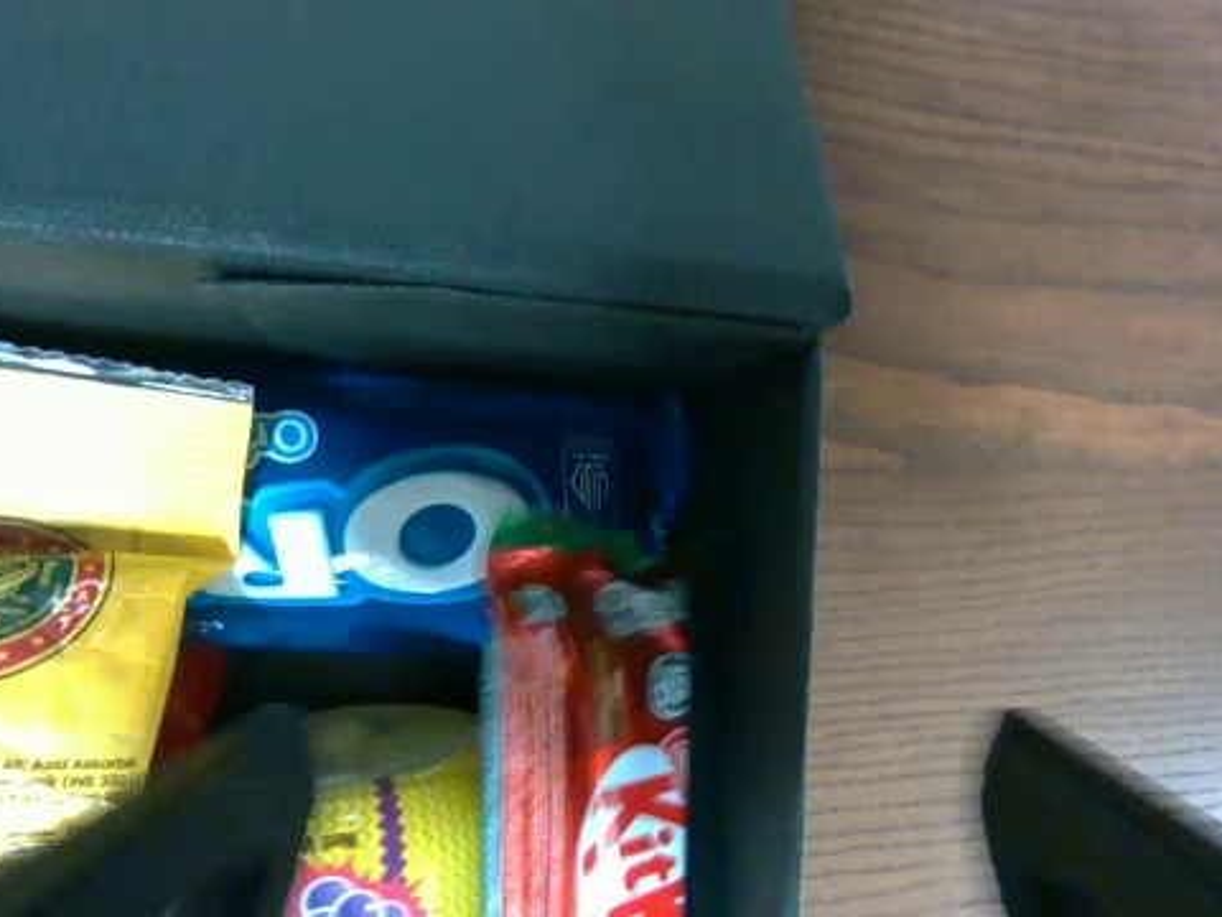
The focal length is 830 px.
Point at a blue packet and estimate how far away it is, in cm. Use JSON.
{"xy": [398, 459], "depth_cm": 13.5}
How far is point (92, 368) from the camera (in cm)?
11.8
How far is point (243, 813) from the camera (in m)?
0.082
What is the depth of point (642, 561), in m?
0.142
